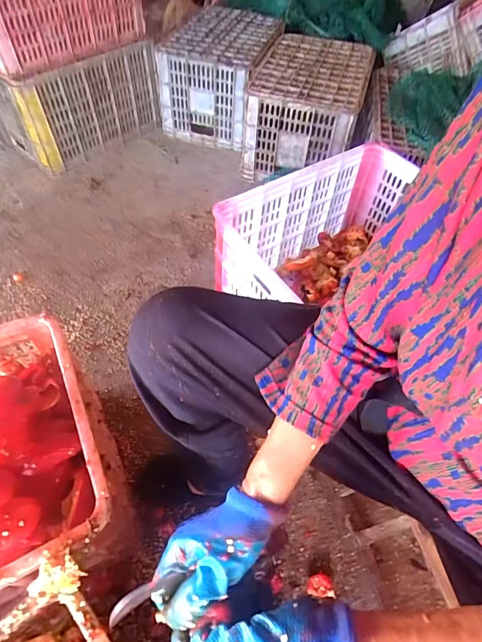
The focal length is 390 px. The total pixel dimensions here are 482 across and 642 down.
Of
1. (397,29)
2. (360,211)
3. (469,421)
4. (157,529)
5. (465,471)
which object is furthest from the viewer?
(397,29)

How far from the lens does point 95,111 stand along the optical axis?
1.301m

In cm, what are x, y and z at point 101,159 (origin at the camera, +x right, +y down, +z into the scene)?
(-49.3, -57.1, 137.3)

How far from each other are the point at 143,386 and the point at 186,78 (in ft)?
4.281

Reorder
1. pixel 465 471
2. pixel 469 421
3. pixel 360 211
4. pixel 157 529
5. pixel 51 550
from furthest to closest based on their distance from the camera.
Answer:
pixel 360 211
pixel 157 529
pixel 51 550
pixel 465 471
pixel 469 421

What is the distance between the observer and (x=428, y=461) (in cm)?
37.1

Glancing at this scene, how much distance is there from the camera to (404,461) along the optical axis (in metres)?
0.402

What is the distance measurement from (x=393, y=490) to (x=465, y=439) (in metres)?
0.139

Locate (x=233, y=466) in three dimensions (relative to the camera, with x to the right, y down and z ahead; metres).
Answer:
(-0.012, 0.241, 0.644)

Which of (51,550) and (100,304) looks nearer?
(51,550)

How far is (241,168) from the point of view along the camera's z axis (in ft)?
4.520

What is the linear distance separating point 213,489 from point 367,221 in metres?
0.840

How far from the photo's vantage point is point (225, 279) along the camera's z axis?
0.904m

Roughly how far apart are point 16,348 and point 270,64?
1.226 m

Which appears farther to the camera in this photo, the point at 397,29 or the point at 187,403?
the point at 397,29

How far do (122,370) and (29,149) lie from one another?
0.902 meters

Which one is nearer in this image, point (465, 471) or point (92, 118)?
point (465, 471)

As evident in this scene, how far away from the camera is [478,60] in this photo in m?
1.213

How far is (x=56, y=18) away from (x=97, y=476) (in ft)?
3.931

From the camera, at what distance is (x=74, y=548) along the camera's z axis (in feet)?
1.444

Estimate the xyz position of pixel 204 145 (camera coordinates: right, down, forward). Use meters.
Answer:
(-0.145, -0.685, 1.521)

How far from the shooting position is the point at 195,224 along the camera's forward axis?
4.017 feet

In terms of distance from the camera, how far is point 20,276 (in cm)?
104.4
